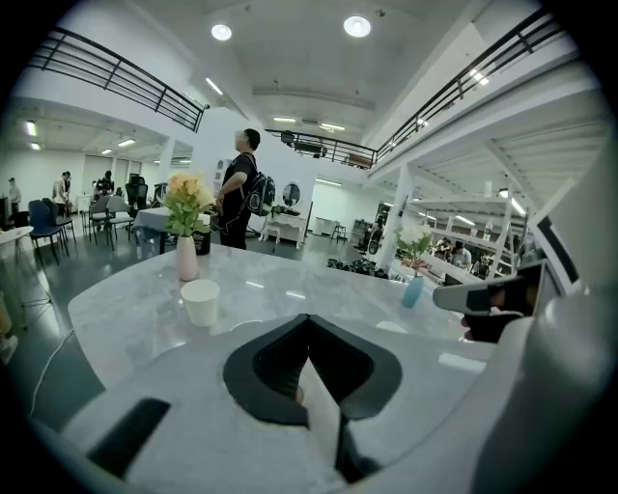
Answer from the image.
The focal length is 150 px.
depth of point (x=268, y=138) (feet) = 10
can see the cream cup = Y
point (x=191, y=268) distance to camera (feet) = 1
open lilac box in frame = N
